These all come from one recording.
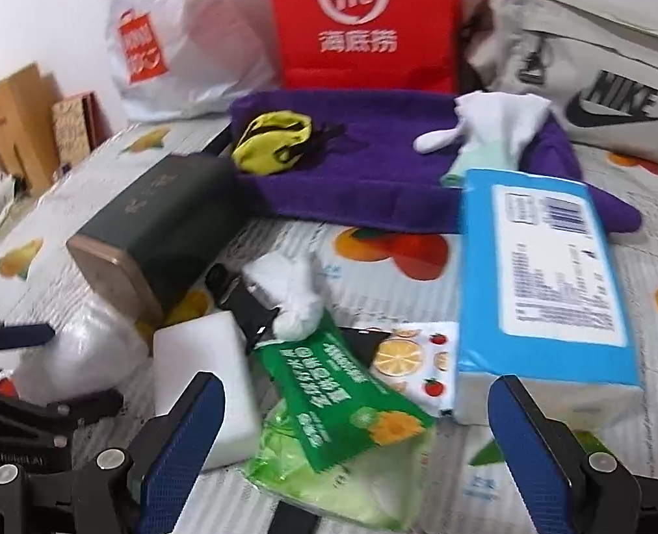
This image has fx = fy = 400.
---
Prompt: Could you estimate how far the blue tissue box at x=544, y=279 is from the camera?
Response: roughly 177 mm

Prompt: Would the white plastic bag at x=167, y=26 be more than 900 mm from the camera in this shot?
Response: no

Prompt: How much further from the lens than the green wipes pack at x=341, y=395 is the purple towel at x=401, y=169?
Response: roughly 187 mm

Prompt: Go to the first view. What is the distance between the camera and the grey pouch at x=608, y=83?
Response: roughly 328 mm

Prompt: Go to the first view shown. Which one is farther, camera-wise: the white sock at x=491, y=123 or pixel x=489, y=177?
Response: the white sock at x=491, y=123

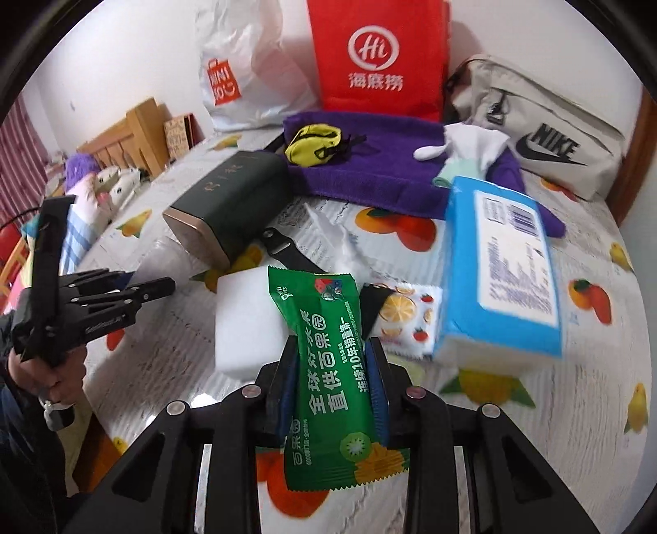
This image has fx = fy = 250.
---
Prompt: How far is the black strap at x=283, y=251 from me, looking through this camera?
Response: roughly 241 mm

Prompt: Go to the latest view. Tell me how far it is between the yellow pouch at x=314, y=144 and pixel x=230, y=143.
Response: roughly 236 mm

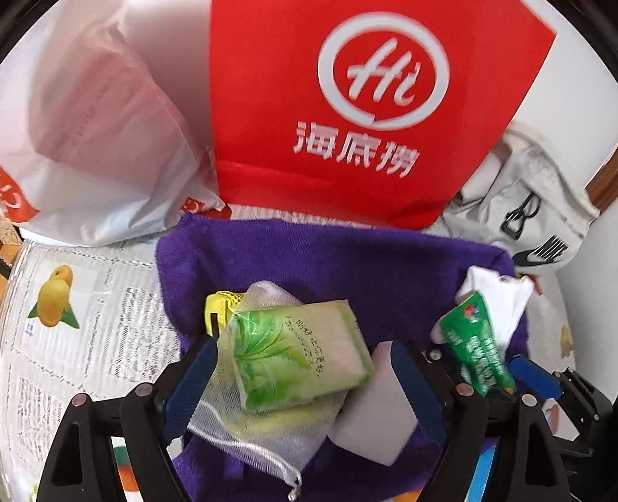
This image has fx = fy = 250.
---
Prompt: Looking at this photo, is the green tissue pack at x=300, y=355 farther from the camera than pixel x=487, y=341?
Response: no

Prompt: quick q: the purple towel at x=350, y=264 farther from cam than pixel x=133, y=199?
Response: yes

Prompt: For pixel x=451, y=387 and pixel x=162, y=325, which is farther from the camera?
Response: pixel x=162, y=325

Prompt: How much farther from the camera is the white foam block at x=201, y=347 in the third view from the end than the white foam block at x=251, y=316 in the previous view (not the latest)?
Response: 39 mm

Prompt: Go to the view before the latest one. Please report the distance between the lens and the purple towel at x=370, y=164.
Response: roughly 312 mm

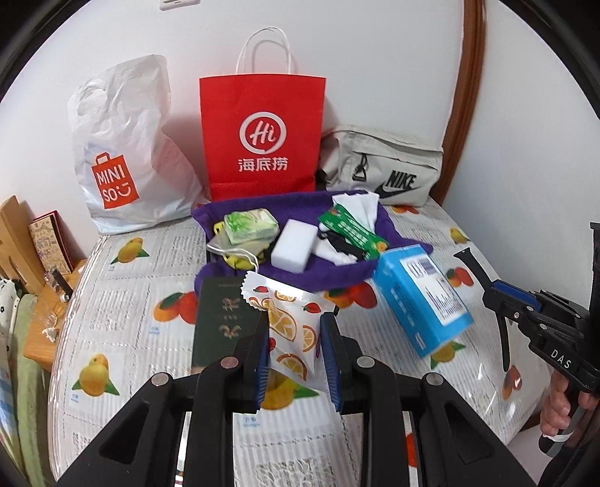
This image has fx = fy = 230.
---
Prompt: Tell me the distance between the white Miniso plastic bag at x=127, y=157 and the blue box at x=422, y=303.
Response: roughly 481 mm

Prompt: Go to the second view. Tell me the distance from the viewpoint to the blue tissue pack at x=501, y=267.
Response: roughly 140 mm

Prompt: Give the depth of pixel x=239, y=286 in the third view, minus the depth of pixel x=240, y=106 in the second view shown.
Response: -191 mm

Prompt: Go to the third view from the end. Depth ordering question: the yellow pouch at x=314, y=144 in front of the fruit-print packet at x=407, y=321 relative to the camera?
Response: no

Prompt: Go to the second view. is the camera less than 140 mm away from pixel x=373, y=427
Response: yes

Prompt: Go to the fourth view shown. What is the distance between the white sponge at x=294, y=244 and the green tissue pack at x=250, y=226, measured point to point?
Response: roughly 71 mm

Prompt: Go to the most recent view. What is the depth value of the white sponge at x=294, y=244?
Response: roughly 345 mm

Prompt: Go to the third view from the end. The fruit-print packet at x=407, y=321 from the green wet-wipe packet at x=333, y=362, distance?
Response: roughly 94 mm

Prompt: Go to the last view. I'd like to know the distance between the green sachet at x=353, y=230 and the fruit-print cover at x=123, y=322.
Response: roughly 405 mm

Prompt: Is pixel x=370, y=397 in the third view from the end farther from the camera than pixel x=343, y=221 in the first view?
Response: no

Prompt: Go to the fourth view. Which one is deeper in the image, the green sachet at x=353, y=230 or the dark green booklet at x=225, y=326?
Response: the green sachet

